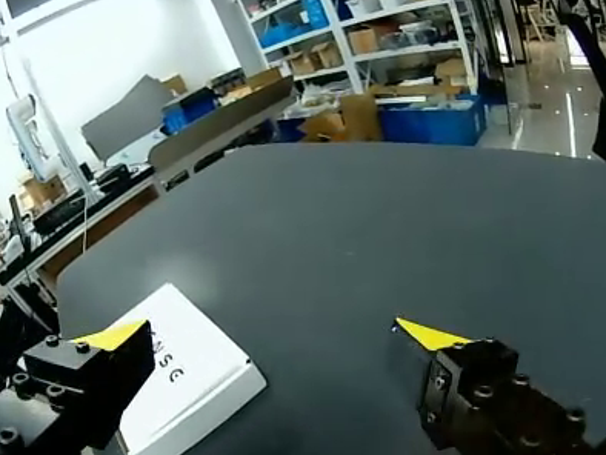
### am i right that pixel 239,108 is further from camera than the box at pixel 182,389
Yes

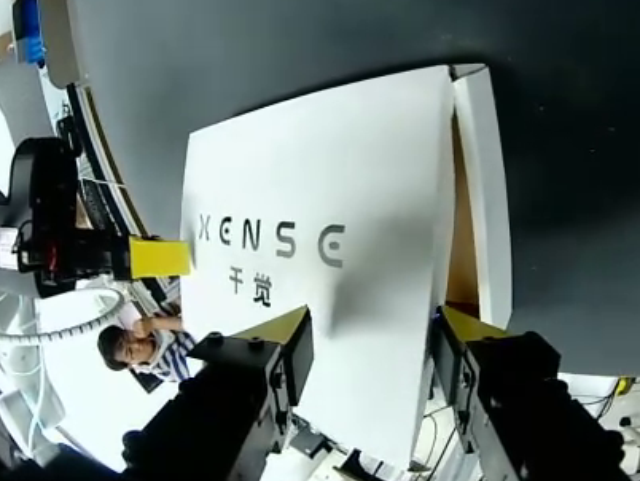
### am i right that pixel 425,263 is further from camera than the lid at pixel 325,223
No

